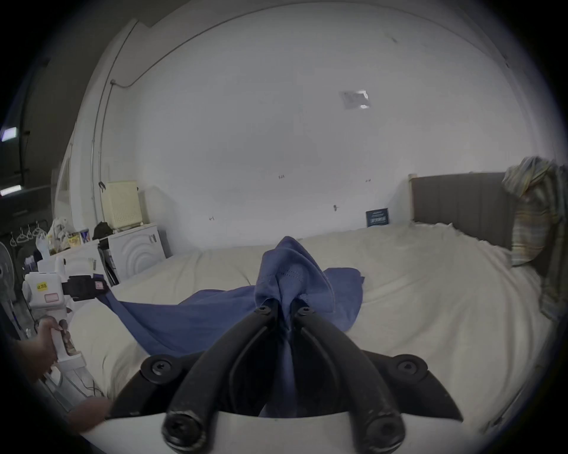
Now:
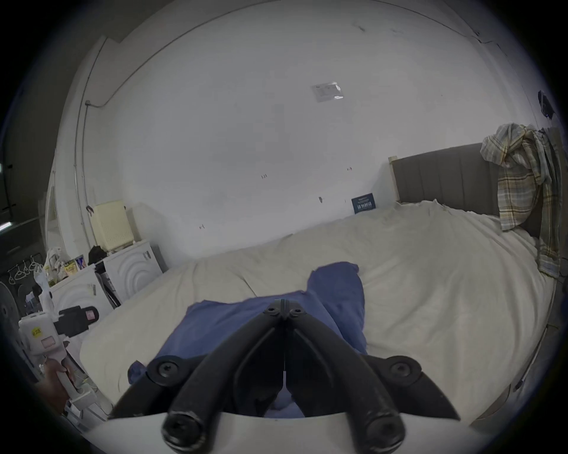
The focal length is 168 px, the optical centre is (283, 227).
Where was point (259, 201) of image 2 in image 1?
[272, 201]
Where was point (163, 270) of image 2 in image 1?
[167, 256]
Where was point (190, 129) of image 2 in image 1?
[213, 120]
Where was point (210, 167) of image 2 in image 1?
[228, 160]
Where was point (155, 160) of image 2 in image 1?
[174, 146]
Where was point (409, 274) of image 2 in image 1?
[415, 297]
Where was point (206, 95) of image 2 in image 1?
[232, 88]
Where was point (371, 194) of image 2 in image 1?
[386, 209]
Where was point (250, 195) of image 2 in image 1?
[264, 193]
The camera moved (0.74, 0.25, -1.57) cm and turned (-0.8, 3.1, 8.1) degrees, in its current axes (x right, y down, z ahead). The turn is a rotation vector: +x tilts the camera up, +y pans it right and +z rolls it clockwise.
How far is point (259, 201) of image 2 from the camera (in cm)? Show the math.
Match in image 1: (272, 201)
Lens distortion: small
Corrected for the turn = (272, 201) rotated by (0.8, -3.1, -8.1) degrees = (259, 201)
Shift in x = 259 - 259 = 0 px, too small to triangulate
Depth by eye ~ 122.6 cm
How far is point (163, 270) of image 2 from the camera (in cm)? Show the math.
Match in image 1: (167, 256)
Lens distortion: too large to triangulate
Depth by eye ~ 146.7 cm
